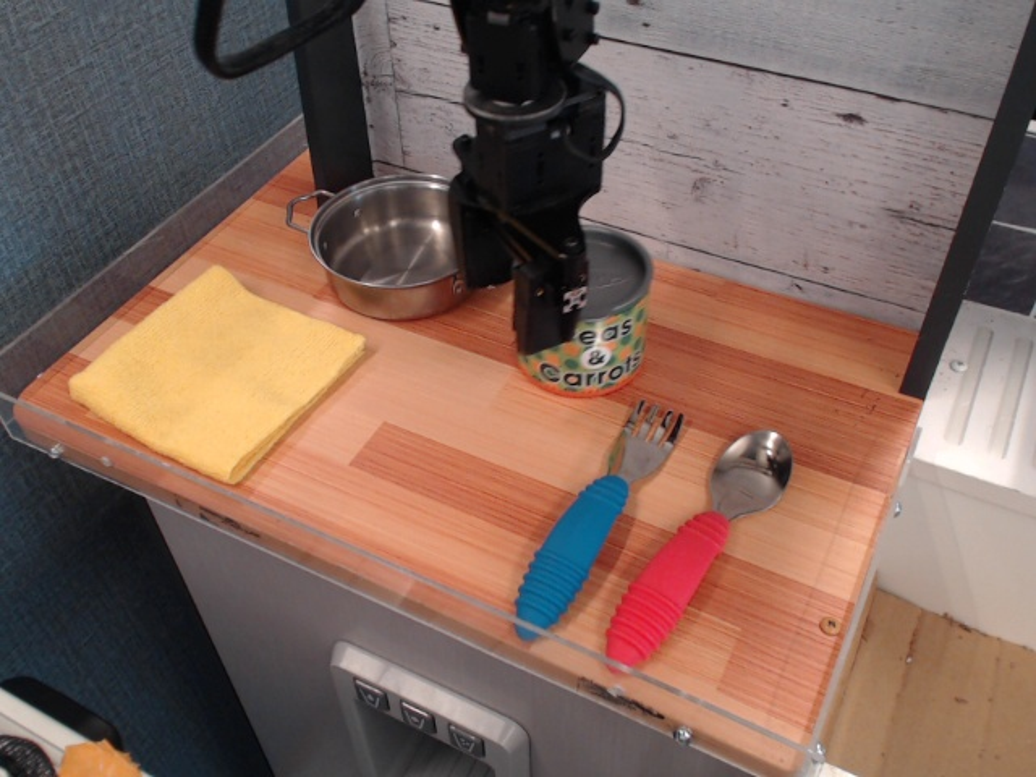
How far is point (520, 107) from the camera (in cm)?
36.7
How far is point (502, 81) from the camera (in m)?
0.37
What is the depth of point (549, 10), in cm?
35.4
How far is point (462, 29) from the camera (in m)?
0.37
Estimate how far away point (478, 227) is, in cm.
44.8
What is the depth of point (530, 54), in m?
0.35
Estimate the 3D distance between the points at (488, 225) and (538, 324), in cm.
6.0
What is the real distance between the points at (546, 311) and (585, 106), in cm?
8.2
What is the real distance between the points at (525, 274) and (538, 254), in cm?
1.6
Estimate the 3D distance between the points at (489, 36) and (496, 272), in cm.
13.5
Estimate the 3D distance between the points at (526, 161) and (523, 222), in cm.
2.4
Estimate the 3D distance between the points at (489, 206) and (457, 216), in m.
0.04
